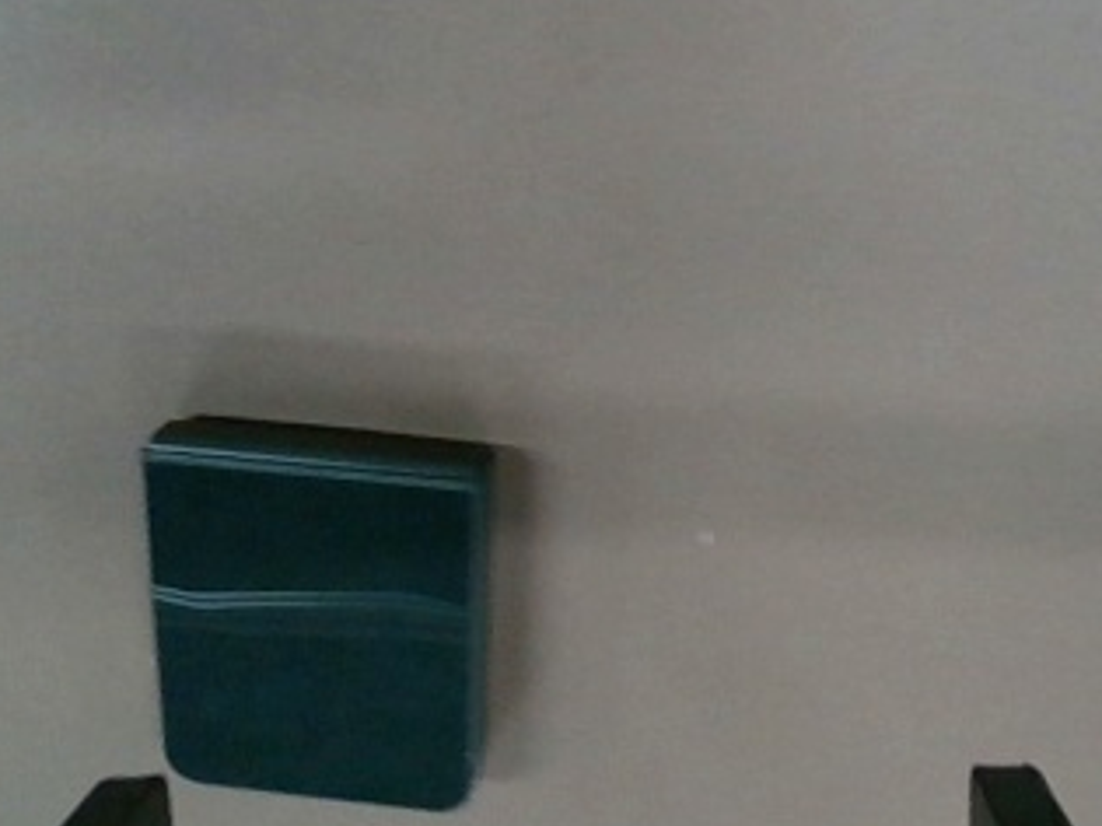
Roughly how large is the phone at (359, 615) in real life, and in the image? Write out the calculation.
Real span ≈ 7.4 cm
Opposite edges: (153, 607), (488, 620)
Apparent span = sqrt((488 - 153)^2 + (620 - 607)^2) = 335 px
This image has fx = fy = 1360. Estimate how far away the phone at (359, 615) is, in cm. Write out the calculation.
Distance from the camera = focal length * real span / apparent span = 1360 * 7.4 / 335 = 30.0 cm
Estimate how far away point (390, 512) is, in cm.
28.2
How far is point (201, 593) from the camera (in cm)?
29.3
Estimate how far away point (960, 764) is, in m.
0.304
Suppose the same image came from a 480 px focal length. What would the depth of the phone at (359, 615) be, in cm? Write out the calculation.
Distance from the camera = focal length * real span / apparent span = 480 * 7.4 / 335 = 10.6 cm
